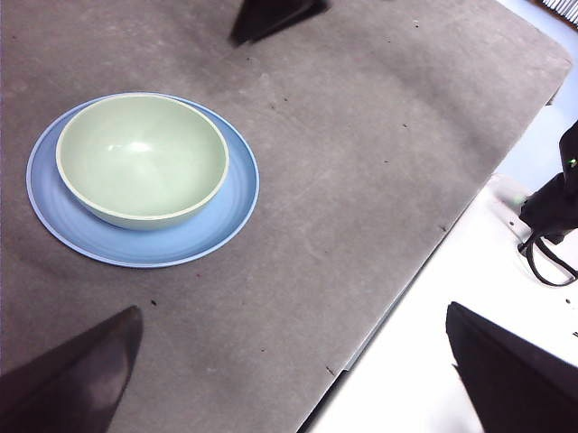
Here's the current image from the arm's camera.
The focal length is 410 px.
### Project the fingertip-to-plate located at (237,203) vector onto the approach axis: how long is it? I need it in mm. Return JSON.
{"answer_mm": 280}

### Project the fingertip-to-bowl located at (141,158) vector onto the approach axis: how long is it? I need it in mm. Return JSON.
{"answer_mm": 297}

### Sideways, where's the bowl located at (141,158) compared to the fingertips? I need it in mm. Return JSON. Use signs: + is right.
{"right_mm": -154}

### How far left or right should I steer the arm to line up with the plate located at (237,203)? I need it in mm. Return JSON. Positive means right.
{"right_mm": -59}

